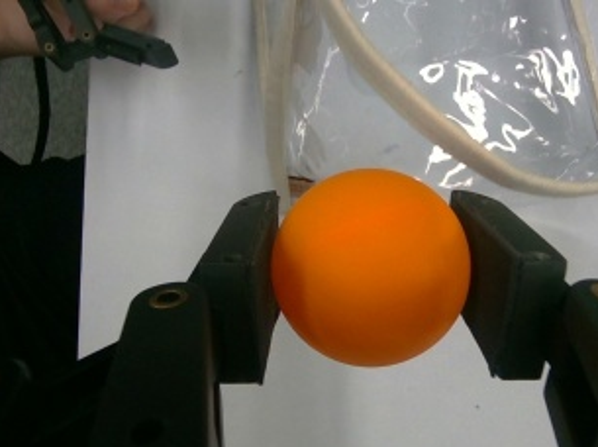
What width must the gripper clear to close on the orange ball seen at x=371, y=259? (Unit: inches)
approximately 1.7 inches

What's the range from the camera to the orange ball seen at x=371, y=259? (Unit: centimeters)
approximately 8.5 centimeters

